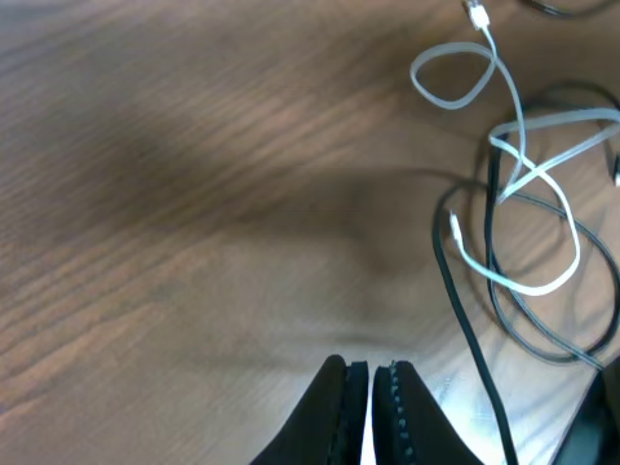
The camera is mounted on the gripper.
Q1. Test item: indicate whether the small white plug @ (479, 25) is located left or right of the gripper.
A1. right

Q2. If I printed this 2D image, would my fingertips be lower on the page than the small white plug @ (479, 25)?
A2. yes

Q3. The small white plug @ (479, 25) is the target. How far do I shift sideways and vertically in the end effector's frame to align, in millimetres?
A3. 98 right / 75 up

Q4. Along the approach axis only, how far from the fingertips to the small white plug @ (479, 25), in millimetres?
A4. 346

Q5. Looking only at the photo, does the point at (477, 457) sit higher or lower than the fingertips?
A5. lower

